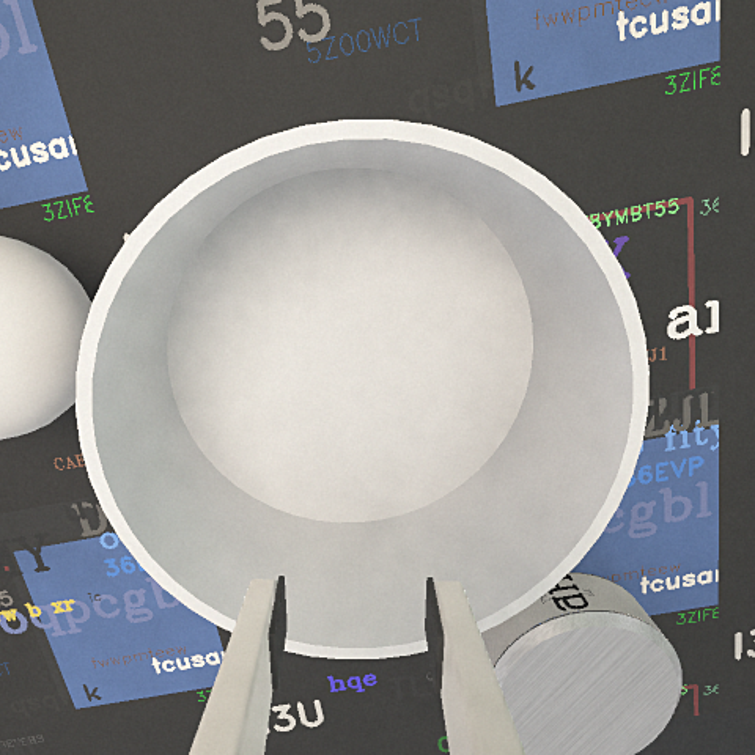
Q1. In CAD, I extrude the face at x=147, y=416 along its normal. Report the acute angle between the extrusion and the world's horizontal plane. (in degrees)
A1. 3°

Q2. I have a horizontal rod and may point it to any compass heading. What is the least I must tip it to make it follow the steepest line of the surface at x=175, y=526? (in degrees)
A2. 88°

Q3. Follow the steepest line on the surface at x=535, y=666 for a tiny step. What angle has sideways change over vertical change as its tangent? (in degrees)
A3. 90°

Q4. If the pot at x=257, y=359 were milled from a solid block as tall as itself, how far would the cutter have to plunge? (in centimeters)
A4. 7 cm

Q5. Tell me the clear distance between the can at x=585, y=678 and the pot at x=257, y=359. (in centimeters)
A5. 5 cm

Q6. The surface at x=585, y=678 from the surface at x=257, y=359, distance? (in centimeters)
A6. 19 cm

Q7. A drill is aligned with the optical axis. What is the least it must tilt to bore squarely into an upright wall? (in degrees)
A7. 72°

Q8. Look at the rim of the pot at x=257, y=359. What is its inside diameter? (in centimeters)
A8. 15 cm

